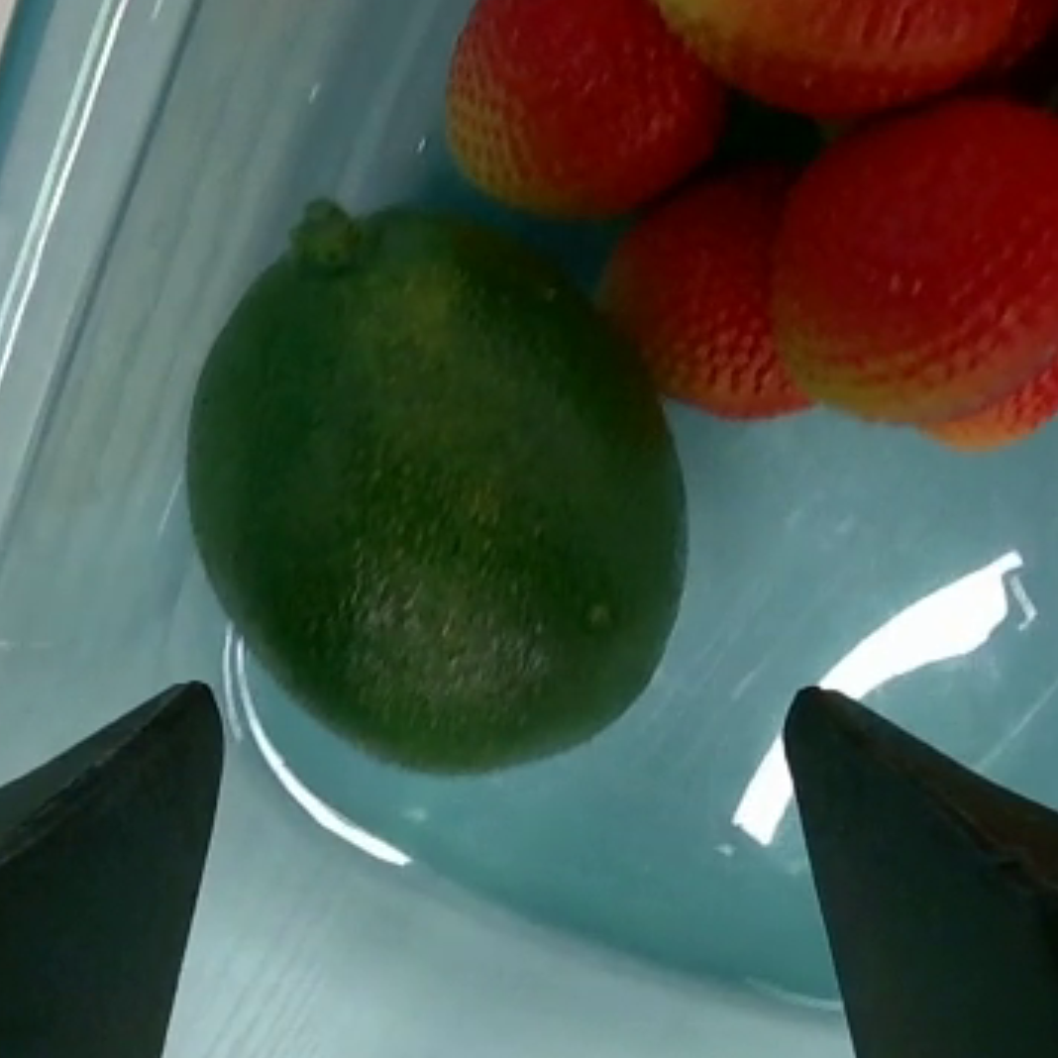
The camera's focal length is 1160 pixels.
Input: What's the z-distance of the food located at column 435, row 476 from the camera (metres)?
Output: Maybe 0.136 meters.
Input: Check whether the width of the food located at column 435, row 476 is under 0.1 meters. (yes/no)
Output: yes
